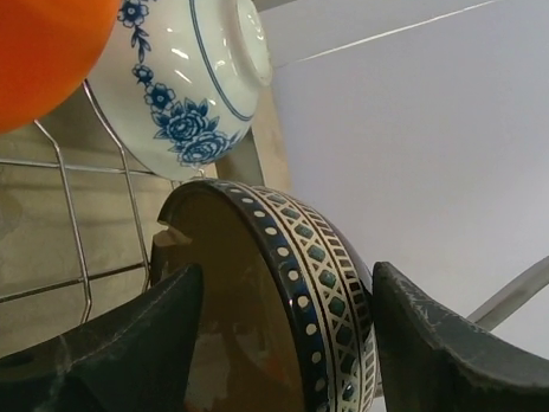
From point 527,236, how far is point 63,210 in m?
0.595

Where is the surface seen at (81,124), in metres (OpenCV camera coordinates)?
(-0.106, -0.045, 0.260)

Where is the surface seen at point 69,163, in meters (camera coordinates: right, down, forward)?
(-0.105, -0.022, 0.244)

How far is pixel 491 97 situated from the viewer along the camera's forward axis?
0.647 meters

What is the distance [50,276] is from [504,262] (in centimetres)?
58.7

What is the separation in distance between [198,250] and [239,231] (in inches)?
1.03

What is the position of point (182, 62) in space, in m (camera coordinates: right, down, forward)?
(-0.038, -0.059, 0.192)

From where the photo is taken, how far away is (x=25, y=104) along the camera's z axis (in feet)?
0.424

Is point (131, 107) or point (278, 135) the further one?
point (278, 135)

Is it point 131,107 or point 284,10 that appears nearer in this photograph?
point 131,107

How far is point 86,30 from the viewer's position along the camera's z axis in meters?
0.127

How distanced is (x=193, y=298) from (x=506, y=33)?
2.273 feet

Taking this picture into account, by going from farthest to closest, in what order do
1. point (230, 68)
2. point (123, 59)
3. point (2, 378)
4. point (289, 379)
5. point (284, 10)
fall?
point (284, 10)
point (230, 68)
point (123, 59)
point (289, 379)
point (2, 378)

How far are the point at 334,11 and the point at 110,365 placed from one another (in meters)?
0.620

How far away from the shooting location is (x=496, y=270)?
0.623 metres

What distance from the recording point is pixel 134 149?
204 millimetres

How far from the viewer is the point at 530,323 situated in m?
0.603

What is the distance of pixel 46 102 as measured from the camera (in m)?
0.134

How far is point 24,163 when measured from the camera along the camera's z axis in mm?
215

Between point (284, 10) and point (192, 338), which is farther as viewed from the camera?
point (284, 10)

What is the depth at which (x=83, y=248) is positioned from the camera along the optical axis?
0.239 m

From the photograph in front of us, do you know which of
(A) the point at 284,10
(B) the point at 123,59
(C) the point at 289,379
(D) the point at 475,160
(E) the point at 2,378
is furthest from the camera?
(D) the point at 475,160

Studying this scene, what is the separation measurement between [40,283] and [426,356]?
0.600ft
